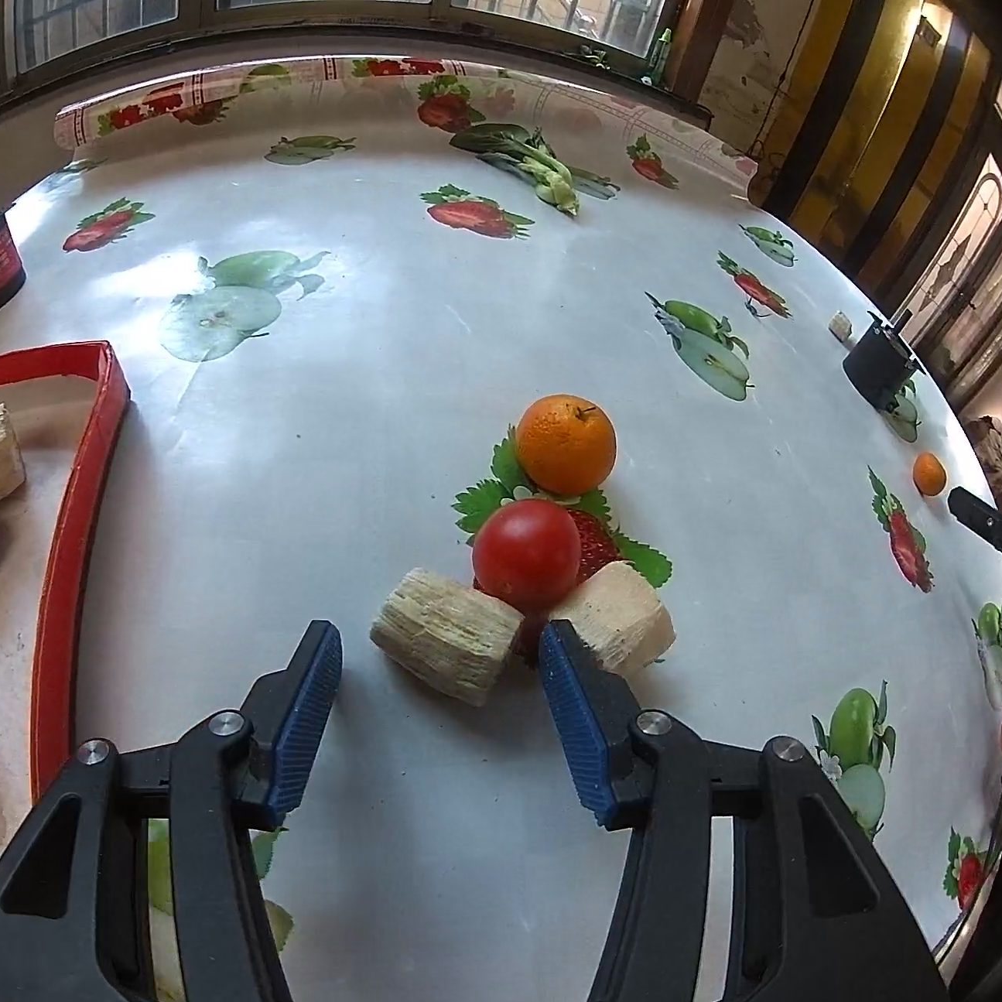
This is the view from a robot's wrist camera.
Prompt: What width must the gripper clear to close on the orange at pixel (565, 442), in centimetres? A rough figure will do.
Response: 3

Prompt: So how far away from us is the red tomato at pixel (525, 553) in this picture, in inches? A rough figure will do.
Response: 5

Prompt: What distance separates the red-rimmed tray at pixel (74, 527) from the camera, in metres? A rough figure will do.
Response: 0.11

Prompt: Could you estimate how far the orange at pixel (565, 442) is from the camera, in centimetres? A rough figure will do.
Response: 15

